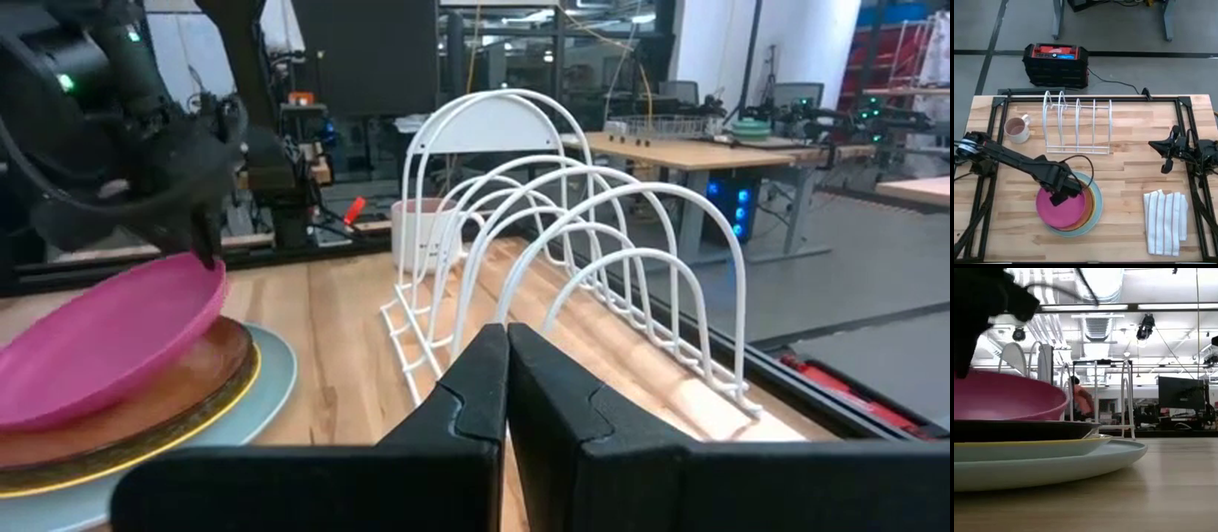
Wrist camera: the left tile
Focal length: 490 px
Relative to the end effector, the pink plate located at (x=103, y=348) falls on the left.
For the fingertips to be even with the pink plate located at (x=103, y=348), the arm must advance 0.263 metres.
